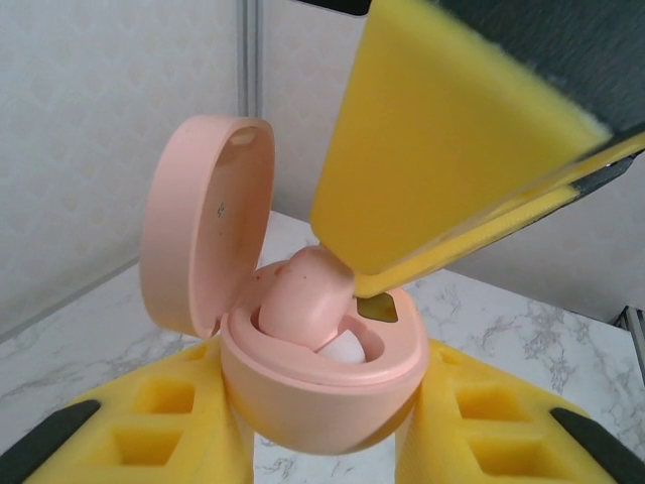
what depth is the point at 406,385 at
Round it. 0.06 m
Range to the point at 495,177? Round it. 0.05 m
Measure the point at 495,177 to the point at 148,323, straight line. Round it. 0.53 m
